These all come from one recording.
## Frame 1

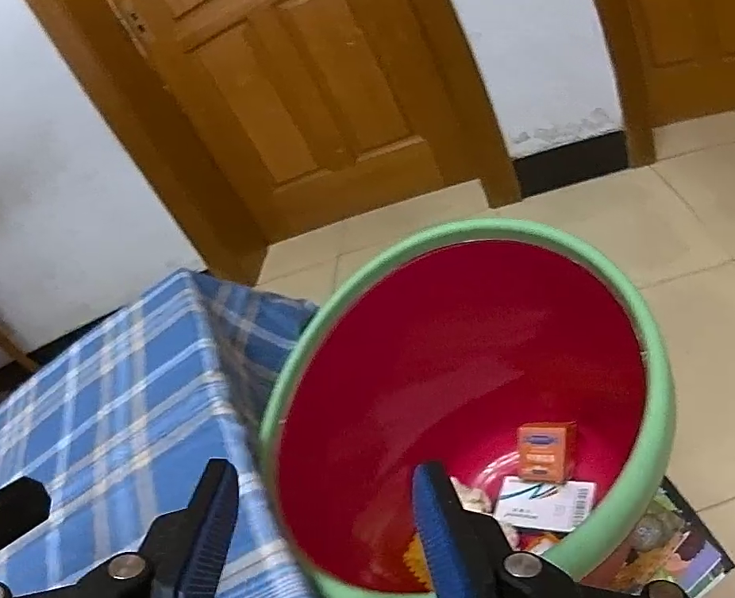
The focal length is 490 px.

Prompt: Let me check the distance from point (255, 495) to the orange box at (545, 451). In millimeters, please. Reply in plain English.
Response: Approximately 271 mm.

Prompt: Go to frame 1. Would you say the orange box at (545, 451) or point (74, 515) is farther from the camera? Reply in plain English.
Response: The farther one is the orange box at (545, 451).

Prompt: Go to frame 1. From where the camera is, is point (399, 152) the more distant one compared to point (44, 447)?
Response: Yes

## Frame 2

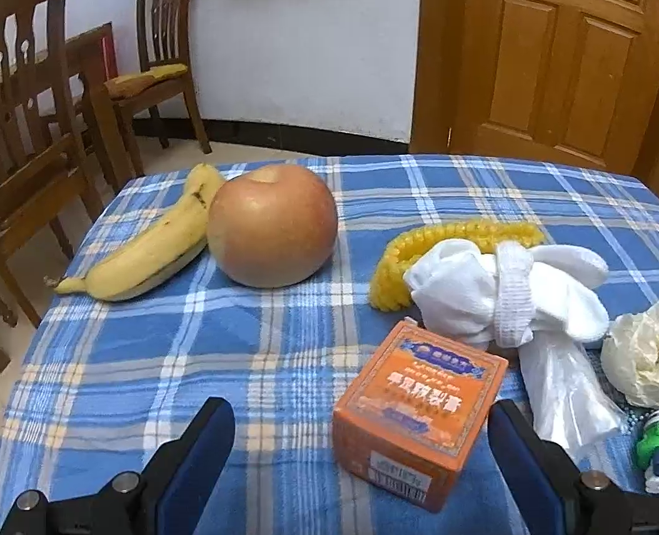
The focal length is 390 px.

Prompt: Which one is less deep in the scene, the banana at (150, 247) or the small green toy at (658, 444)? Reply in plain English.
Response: Pretty sure it's the small green toy.

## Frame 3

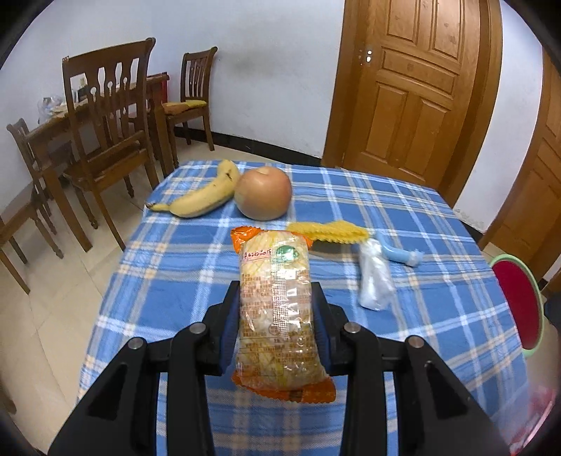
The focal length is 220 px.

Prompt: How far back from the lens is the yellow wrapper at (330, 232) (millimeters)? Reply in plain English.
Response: Around 210 mm.

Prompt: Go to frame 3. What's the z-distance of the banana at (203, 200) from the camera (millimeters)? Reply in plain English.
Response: The camera is 255 mm from the banana at (203, 200).

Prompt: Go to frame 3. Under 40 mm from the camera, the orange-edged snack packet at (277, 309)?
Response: No

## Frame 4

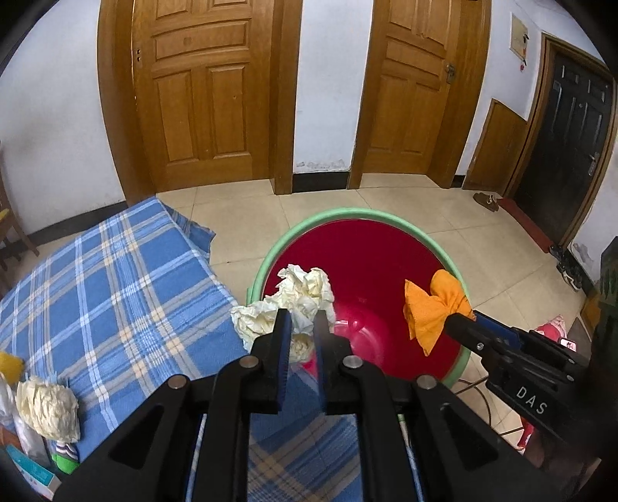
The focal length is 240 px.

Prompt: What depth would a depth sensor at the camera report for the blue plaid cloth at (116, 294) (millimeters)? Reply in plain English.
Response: Close to 179 mm.

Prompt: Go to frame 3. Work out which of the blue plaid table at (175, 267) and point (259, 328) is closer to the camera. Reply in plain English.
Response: Point (259, 328) is nearer the lens.

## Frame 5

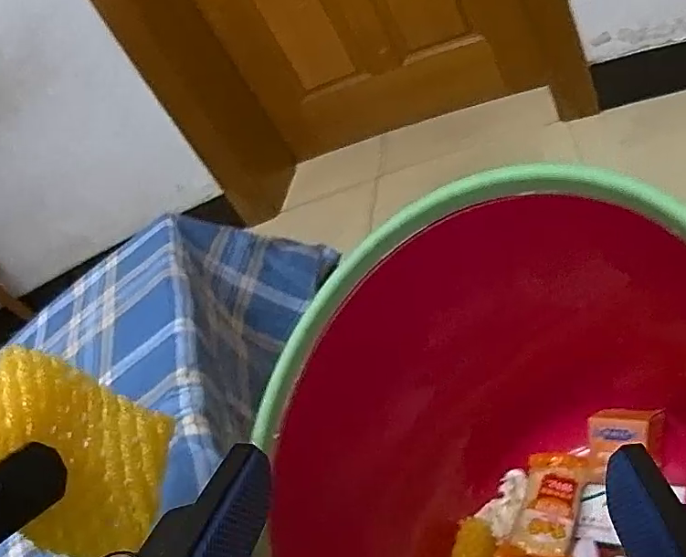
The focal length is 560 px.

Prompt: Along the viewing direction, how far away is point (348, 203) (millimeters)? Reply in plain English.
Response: Depth: 1408 mm.

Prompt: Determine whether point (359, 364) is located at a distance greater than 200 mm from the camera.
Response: Yes

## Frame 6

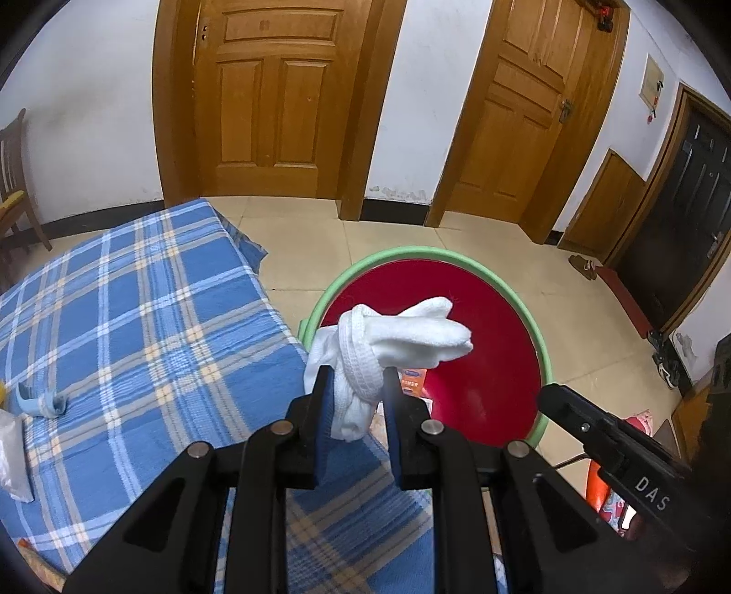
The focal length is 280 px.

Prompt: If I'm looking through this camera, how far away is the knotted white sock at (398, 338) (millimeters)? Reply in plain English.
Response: Maybe 110 mm.

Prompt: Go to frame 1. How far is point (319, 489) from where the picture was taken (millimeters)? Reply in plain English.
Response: Close to 321 mm.

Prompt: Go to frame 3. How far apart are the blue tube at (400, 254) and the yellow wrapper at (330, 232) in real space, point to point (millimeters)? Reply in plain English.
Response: About 101 mm apart.

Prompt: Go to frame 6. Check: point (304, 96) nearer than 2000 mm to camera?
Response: Yes

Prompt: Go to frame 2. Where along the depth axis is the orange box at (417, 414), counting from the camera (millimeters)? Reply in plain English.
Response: It's roughly 107 mm from the lens.

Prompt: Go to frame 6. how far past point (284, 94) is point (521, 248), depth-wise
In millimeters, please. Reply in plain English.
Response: Something like 529 mm.

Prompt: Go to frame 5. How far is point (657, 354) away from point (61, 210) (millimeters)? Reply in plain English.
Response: It's about 1754 mm.

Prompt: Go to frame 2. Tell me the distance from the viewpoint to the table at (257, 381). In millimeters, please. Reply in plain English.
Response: Estimated at 166 mm.

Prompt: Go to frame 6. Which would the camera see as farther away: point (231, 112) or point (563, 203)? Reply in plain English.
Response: Looks like point (563, 203).

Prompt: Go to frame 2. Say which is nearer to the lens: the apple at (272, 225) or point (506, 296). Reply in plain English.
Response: point (506, 296)

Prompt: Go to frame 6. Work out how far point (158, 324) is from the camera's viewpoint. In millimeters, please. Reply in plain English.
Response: Close to 175 mm.

